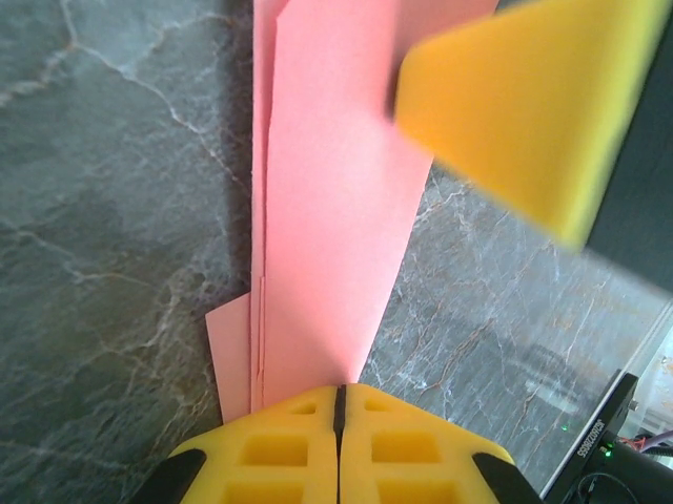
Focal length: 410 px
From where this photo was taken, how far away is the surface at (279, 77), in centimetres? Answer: 5.9
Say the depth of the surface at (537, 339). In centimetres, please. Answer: 18.1
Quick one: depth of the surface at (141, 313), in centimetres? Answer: 5.8
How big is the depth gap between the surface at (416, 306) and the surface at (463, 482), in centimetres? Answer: 5.0
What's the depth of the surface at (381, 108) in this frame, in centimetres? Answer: 7.4
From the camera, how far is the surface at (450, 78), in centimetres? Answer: 6.4
